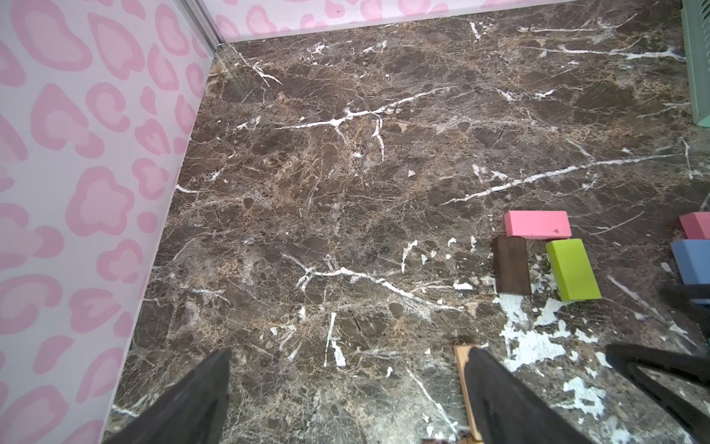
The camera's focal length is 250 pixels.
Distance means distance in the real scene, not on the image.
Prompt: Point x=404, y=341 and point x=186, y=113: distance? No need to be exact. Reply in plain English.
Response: ~53 cm

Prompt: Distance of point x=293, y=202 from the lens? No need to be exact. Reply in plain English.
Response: 36 cm from the camera.

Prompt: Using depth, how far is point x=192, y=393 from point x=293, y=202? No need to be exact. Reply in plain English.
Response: Estimated: 30 cm.

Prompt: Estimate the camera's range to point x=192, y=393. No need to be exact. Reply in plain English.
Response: Estimated at 7 cm.

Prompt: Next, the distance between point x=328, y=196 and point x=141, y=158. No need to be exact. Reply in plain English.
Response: About 31 cm.

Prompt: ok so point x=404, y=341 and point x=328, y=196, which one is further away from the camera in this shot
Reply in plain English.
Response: Point x=328, y=196, by depth.

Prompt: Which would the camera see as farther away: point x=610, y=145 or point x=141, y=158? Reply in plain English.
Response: I'd go with point x=141, y=158.

